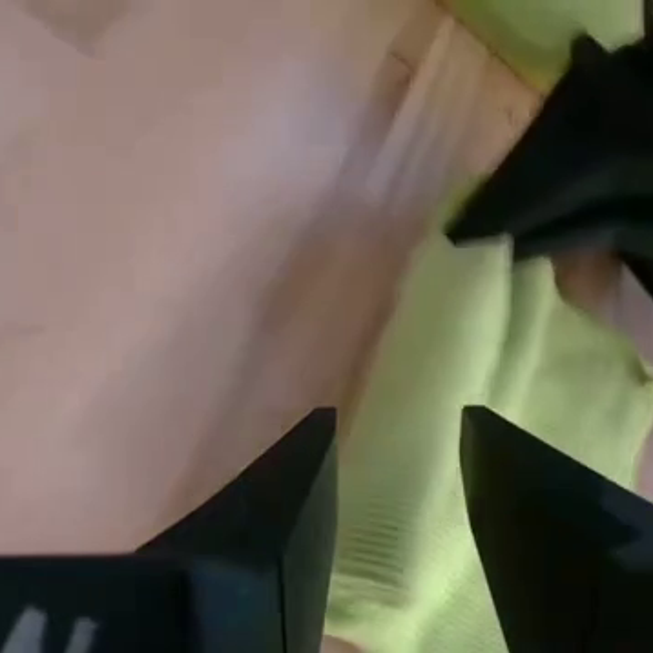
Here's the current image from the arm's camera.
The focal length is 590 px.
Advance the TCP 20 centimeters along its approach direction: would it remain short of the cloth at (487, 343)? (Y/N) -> N
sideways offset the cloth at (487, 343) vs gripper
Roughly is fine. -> Maybe 0.04 meters to the right.
